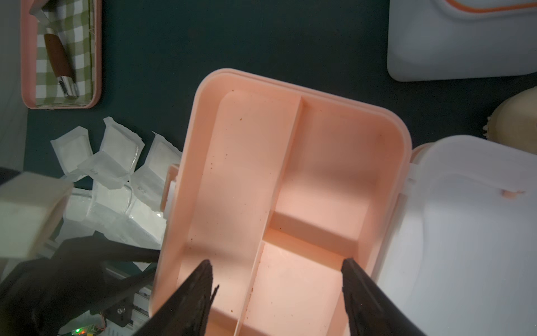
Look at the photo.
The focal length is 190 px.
- the peach inner tray at (293,168) vertical misalignment, end effector frame: 11 mm up
- distance from fingertips to the lid at (457,273): 148 mm
- the peach inner tray at (293,168) left/right from fingers: 18 mm to the right
